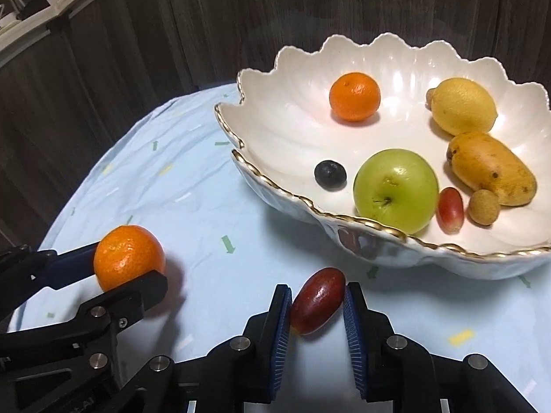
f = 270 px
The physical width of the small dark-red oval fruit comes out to 2 cm.
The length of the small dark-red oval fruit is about 3 cm.
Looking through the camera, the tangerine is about 21 cm away.
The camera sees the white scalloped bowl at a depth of 9 cm.
